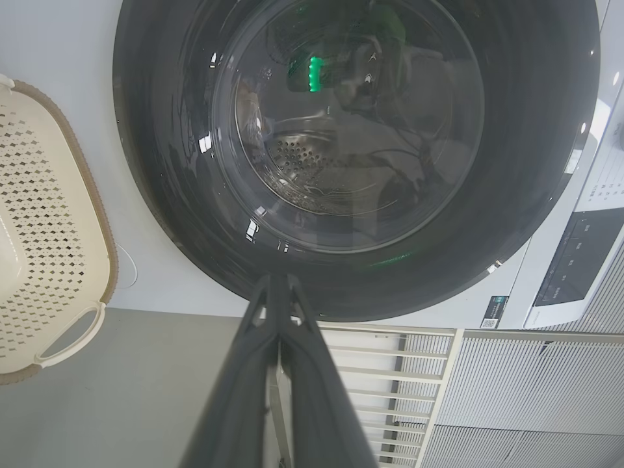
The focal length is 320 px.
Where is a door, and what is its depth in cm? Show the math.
Position in the image: (151, 162)
Edges: (128, 160), (567, 160)
Size in the image = 567 - 128 = 439 px
Actual size ≈ 43.8 cm
Depth = focal length × actual size / size in the image = 320 × 43.8 / 439 = 31.9 cm
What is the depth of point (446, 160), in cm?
33.6
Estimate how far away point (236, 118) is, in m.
0.372
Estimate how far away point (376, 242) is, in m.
0.385
